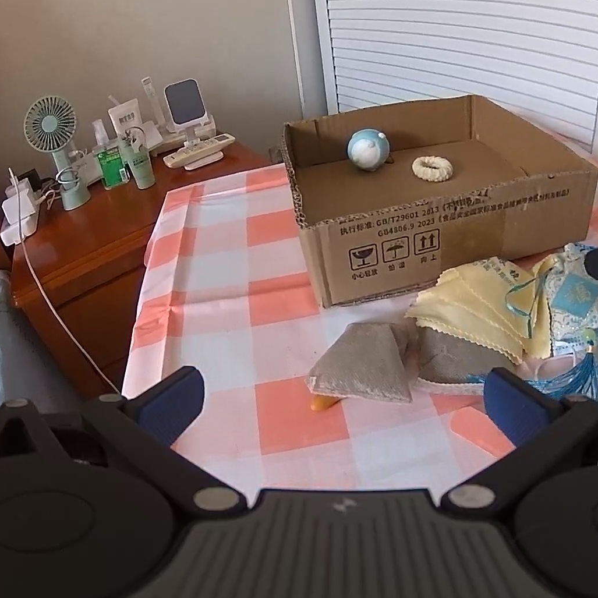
**To switch this shot from landscape to portrait, suppose you rotate it a quarter turn to the right, clockwise. Would the blue patterned sachet @ (x=579, y=300) then sit below or above the blue round plush @ (x=368, y=149)?
[a] above
[b] below**
b

**If we want the blue round plush @ (x=368, y=149) and the small fan @ (x=52, y=140) less likely to touch, which way should the blue round plush @ (x=368, y=149) be nudged sideways in the picture, right or left?
[a] left
[b] right**
b

**Which way should the wooden nightstand @ (x=75, y=239) be pushed to move it toward the middle of the photo, left or right?
[a] left
[b] right**
b

